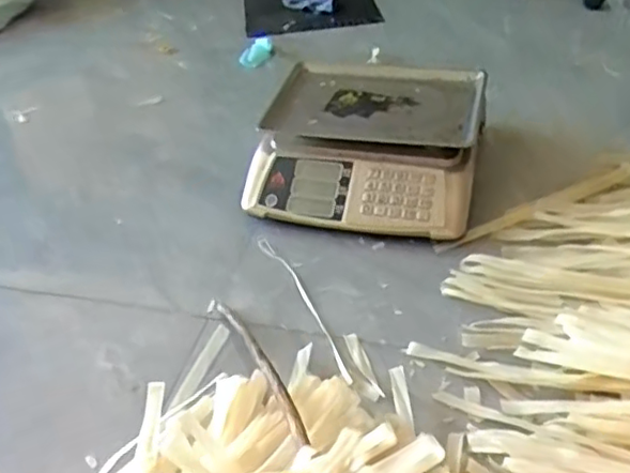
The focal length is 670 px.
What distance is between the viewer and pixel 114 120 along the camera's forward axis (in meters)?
1.375

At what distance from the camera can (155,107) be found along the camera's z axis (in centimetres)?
141.0

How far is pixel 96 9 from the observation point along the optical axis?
1868mm

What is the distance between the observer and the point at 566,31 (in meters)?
1.638

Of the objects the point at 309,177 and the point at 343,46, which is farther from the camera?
the point at 343,46

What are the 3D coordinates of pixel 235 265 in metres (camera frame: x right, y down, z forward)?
(-0.113, 0.042, 0.961)

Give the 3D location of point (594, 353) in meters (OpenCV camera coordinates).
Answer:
(0.319, 0.134, 0.760)

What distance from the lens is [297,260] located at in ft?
3.236

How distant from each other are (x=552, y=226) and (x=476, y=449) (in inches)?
14.78

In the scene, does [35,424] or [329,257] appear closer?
[35,424]

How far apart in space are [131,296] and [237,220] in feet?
0.671

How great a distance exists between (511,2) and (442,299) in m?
1.107

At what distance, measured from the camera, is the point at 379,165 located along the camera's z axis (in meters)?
1.012

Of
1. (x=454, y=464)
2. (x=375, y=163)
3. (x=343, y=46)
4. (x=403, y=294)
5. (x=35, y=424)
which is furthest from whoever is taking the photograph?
(x=343, y=46)

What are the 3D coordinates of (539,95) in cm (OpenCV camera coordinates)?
(58.7, -36.8, 174.2)

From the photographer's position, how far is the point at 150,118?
1399 millimetres

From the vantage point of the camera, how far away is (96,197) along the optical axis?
1.249 m

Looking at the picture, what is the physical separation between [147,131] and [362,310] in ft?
2.293

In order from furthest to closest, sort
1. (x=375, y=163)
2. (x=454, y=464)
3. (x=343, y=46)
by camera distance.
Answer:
(x=343, y=46)
(x=375, y=163)
(x=454, y=464)

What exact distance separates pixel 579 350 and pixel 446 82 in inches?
21.81

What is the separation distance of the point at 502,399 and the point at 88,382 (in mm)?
504

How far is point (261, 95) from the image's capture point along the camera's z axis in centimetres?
148.9

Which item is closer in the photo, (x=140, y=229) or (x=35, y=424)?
(x=35, y=424)
